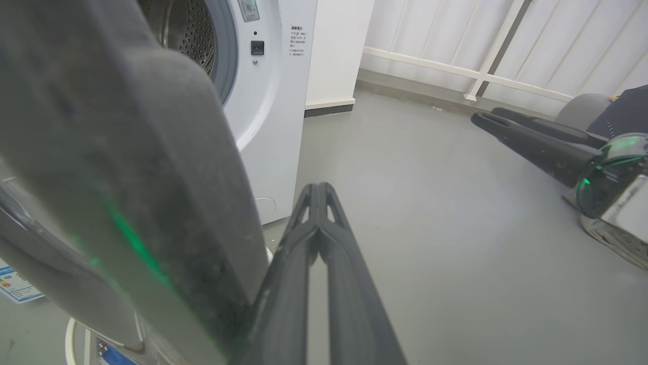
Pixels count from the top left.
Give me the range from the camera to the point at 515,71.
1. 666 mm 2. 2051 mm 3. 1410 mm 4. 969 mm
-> 3
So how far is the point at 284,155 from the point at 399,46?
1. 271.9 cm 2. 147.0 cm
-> 2
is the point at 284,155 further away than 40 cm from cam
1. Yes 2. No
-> 1
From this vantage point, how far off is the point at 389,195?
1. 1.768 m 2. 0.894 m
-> 2
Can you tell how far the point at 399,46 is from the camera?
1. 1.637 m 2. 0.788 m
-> 1
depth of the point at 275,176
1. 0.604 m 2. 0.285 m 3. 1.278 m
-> 1
